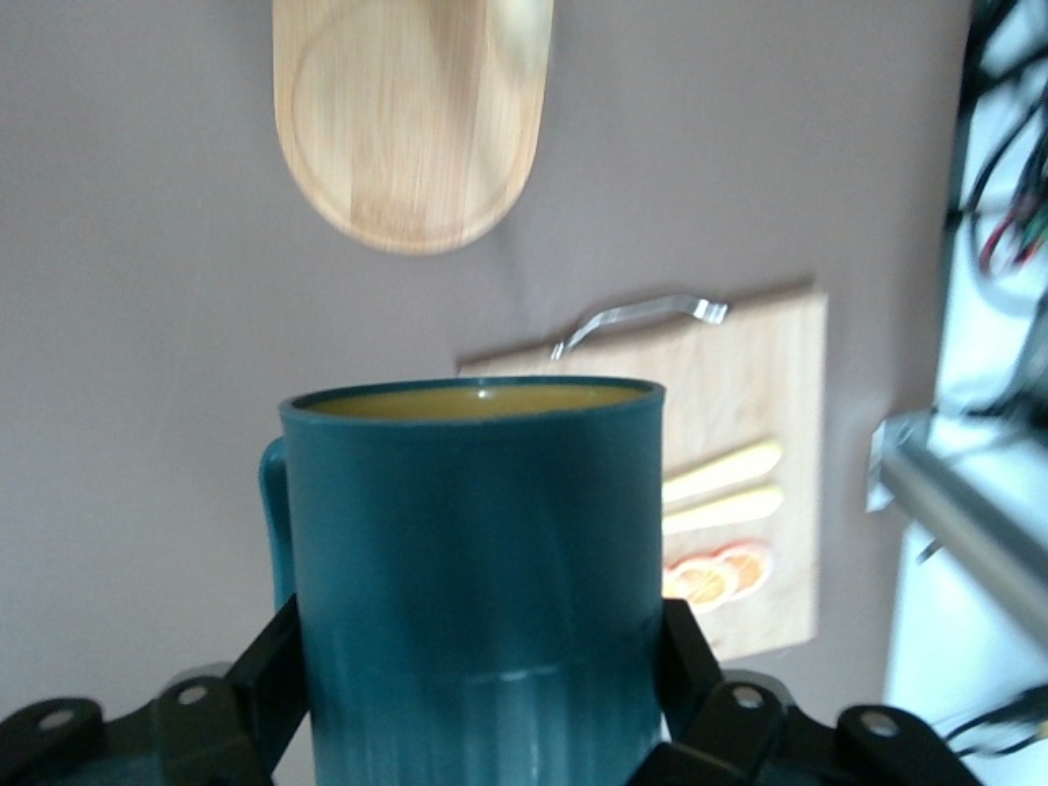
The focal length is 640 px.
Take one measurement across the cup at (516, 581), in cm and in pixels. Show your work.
True size: about 7.0 cm
Endpoints: (295, 581), (660, 581)
Size in pixels = 660 - 295 = 365 px
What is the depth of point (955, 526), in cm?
40.3
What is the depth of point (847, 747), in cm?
9.6
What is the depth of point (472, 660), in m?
0.10
